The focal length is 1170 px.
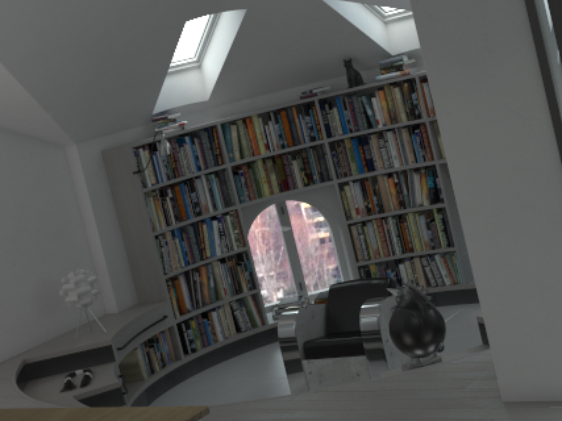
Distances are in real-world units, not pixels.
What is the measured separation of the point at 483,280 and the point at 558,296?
1.13 feet

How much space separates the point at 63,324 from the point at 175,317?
1.00m

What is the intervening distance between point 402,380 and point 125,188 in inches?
170

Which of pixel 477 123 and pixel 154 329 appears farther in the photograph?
pixel 154 329

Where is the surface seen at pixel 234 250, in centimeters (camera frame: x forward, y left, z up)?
(1038, 41, -35)

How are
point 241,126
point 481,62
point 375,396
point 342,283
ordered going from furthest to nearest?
point 241,126 > point 342,283 > point 375,396 > point 481,62

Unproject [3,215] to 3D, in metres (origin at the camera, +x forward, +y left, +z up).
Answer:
(9.13, 2.20, -0.04)

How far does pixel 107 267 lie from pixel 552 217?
5.40 meters

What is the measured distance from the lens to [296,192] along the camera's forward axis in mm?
10521

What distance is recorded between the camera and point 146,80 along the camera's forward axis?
962 cm

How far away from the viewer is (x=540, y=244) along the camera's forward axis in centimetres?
520

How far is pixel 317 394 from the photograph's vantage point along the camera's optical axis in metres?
6.25

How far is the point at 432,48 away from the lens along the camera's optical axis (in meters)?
5.25

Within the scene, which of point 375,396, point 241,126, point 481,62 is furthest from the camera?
point 241,126

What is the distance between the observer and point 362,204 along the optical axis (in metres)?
10.5

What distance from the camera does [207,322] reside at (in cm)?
1021

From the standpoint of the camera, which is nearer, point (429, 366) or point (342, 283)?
point (429, 366)

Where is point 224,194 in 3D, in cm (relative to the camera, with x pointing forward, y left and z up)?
(1040, 51, 15)

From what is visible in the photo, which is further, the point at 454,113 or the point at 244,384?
the point at 244,384

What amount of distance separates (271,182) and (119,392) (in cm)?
299

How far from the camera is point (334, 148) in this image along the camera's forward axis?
1079 cm

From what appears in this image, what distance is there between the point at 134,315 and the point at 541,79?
5.32 metres

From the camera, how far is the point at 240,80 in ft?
34.1
